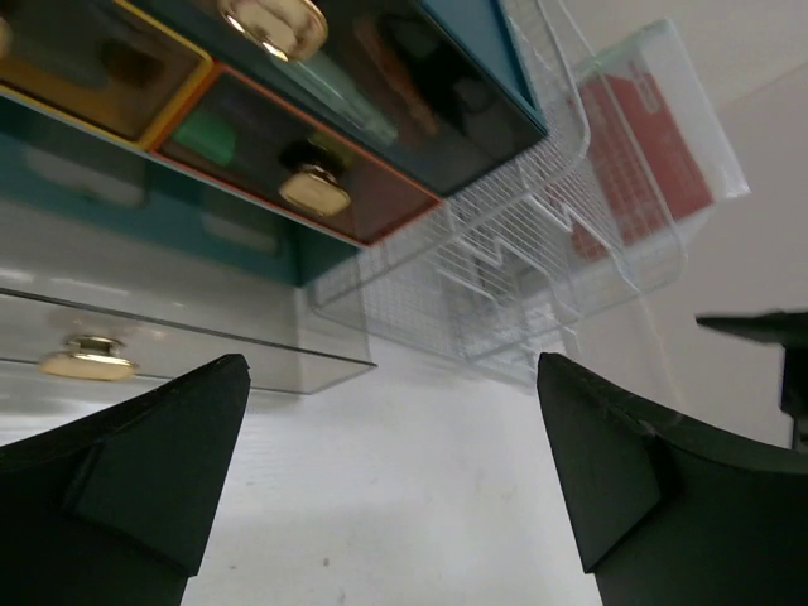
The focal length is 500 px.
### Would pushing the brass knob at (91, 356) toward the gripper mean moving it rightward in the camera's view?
yes

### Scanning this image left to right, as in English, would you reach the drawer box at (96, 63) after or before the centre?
before

